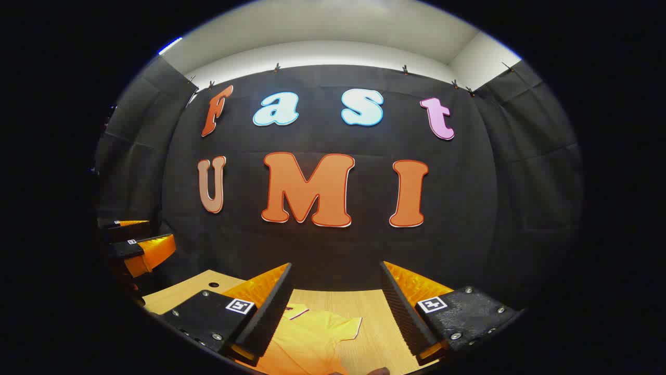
- What depth does the camera see point <294, 99> at?
- 62.5 centimeters
- distance from camera to point <279, 146>?
- 61.6 centimeters
- How far does point <411, 192> lie from the point of view of this shot?
- 61.0 centimeters
- Estimate the distance that separates point <279, 146> and point <411, 192>.
- 56.2 centimeters
- Camera-to-point <382, 109> range?
- 62.8 centimeters
- How far into the scene is point <381, 125>, counting from the camera?
- 62.3 centimeters
- Please determine how far apart point <381, 125> and point <332, 184> are.
- 34.6 centimeters
